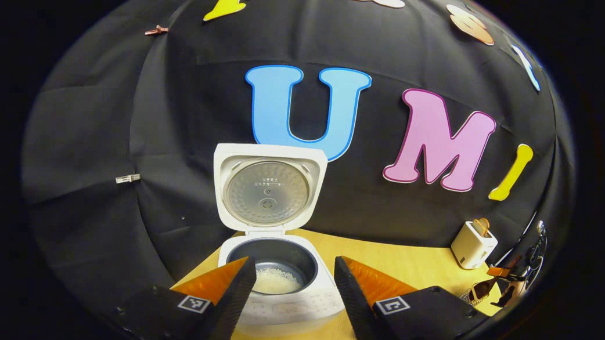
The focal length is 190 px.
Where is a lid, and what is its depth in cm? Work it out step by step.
Pixel: (267, 175)
Edge pixels: (215, 188), (319, 188)
Size in the image = 319 - 215 = 104 px
True size ≈ 22.1 cm
Depth = focal length · true size / size in the image = 190 · 22.1 / 104 = 40.4 cm
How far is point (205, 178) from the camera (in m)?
0.64
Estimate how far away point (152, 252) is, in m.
0.52
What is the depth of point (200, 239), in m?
0.73
